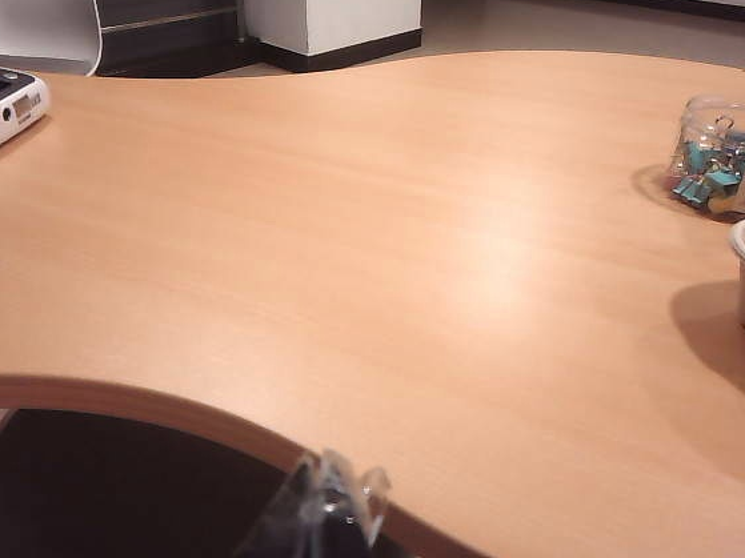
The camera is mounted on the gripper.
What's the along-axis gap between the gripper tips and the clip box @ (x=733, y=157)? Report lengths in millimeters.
344 millimeters
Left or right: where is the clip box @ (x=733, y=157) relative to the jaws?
Right
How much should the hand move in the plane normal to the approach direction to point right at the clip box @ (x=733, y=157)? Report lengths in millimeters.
Right by 263 millimeters; down by 79 millimeters
